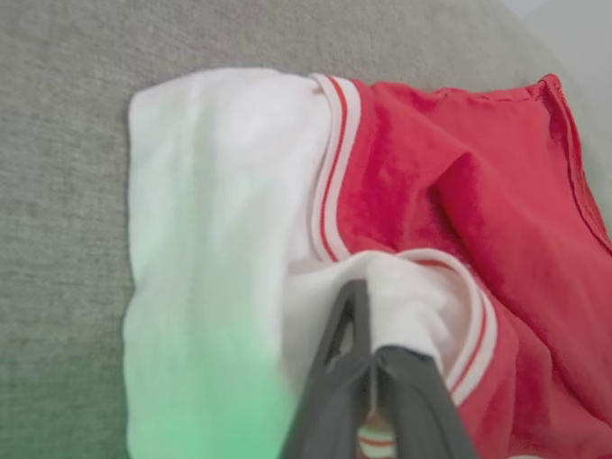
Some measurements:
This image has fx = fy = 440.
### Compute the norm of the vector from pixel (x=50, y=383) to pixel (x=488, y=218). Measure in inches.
Roughly 6.3 inches

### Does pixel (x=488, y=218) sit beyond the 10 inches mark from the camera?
No

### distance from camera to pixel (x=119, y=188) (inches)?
Roughly 4.7 inches

